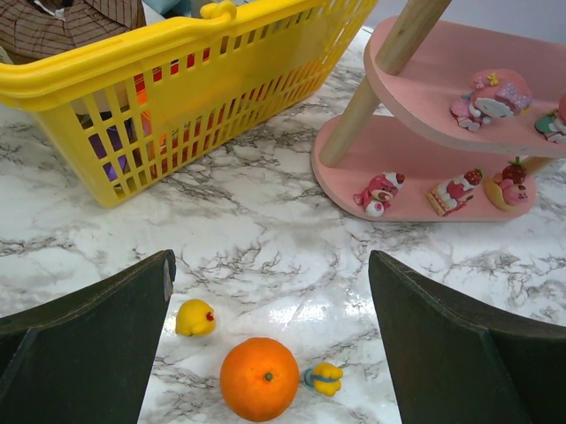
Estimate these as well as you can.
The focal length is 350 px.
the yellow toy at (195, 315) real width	3.8 cm
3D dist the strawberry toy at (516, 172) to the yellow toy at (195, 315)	48.8 cm
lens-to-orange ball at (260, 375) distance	30.8 cm
